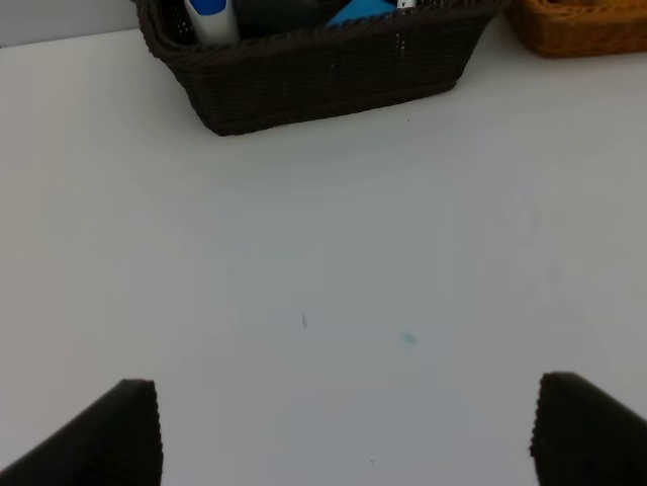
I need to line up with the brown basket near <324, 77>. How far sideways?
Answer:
left 5 mm
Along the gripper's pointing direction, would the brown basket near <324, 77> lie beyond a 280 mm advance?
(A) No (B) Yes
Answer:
(B)
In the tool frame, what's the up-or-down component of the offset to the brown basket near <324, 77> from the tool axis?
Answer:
up 8 mm
